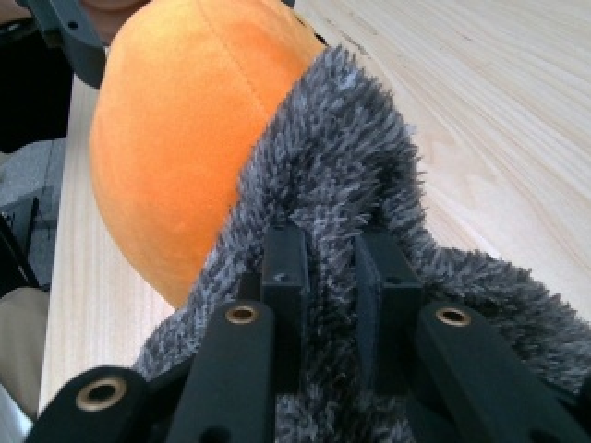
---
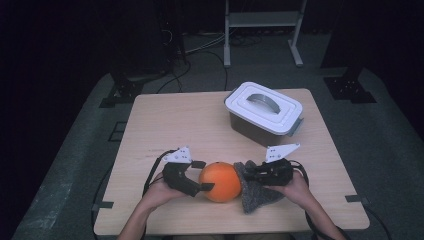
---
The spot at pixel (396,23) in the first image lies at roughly 37.8 centimetres from the camera.
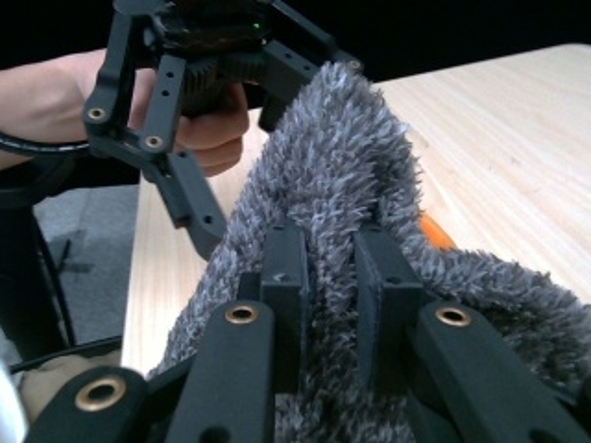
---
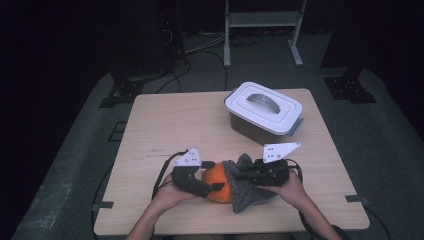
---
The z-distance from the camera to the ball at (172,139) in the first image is 10.4 centimetres.
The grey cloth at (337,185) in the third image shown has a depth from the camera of 9.5 centimetres.
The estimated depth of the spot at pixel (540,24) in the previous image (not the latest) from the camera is 115.1 centimetres.
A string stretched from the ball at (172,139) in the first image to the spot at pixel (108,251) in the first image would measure 16.1 centimetres.
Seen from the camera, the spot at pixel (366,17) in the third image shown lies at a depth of 100.9 centimetres.
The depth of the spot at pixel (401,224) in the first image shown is 10.5 centimetres.
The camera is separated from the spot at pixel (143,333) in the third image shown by 26.1 centimetres.
